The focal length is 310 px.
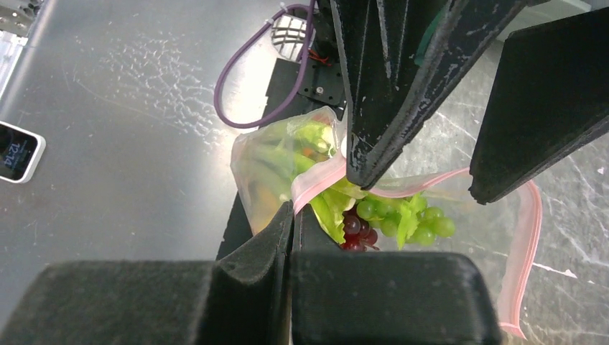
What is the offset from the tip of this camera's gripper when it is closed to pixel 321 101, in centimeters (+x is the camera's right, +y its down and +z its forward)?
(2.3, -12.6, 33.5)

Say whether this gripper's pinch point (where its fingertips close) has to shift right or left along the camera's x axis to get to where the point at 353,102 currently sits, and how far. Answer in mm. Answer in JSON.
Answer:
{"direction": "right", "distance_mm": 22}

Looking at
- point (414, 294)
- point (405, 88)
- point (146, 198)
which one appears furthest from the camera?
point (146, 198)

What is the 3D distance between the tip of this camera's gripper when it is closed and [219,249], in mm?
352

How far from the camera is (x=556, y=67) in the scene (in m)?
0.120

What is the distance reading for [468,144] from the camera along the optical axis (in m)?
0.500

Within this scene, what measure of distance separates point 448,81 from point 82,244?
1.791 feet

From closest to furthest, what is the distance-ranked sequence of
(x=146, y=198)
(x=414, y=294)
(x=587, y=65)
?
(x=414, y=294) < (x=587, y=65) < (x=146, y=198)

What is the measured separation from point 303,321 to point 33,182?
0.598 meters

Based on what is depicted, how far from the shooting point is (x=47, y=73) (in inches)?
18.82

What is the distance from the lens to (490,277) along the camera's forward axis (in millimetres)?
482

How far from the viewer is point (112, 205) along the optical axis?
46.3 cm

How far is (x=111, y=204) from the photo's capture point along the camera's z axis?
0.463 metres

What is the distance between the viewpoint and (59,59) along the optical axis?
48.1 centimetres

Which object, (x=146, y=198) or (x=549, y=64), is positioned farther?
(x=146, y=198)

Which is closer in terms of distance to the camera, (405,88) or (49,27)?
(405,88)

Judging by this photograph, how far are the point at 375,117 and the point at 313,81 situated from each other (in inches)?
15.83

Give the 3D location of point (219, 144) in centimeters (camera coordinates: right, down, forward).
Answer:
(-13.9, -4.1, 47.9)

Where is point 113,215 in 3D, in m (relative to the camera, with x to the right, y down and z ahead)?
(-0.293, 0.067, 0.462)

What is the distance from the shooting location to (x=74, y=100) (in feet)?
1.560

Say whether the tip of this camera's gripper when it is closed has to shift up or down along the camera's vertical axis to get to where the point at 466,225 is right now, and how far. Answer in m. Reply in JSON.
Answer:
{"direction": "down", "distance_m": 0.067}

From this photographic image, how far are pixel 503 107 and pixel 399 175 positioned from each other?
357mm

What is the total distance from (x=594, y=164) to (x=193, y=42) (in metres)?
0.681

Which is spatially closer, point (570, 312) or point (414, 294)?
point (414, 294)

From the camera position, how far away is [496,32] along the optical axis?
7.0cm

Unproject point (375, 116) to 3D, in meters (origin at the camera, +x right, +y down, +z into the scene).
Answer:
(0.021, -0.018, 0.102)

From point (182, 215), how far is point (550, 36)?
46.4cm
